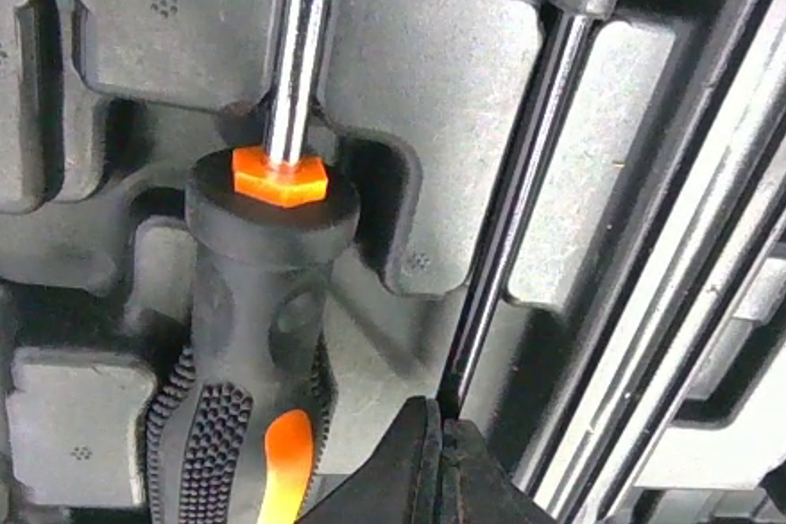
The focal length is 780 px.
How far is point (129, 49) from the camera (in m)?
0.095
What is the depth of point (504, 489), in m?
0.097
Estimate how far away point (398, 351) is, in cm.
14.5
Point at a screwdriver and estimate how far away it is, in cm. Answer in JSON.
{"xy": [239, 415], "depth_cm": 12.6}
